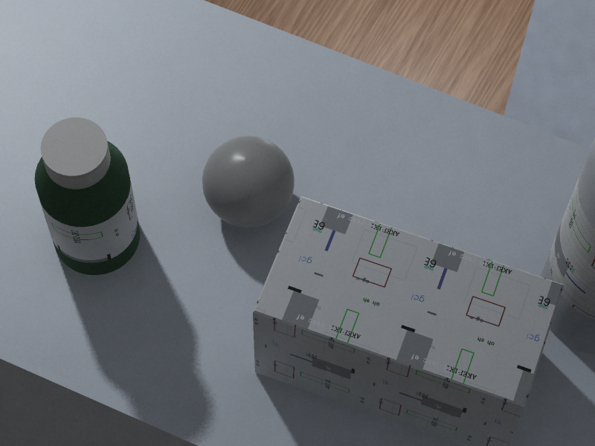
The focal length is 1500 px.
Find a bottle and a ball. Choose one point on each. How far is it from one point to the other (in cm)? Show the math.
Bottle: at (86, 198), depth ≈ 68.3 cm
Ball: at (248, 181), depth ≈ 72.3 cm
Gap in the image plane ≈ 7.3 cm
Depth gap = 72.3 - 68.3 = 4.0 cm
Straight-line distance = √(gap in the image plane² + depth gap²) = √(7.3² + 4.0²) = 8.3 cm
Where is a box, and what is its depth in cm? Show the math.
Position in the image: (402, 325)
Edge pixels: (266, 282), (535, 372)
Apparent span = √((535 - 266)² + (372 - 282)²) = 284 px
True span ≈ 12.4 cm
Distance = focal length × true span / apparent span = 1500 × 12.4 / 284 = 65.5 cm
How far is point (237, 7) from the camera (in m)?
1.504
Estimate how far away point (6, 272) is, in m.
0.748
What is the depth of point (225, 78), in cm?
79.9
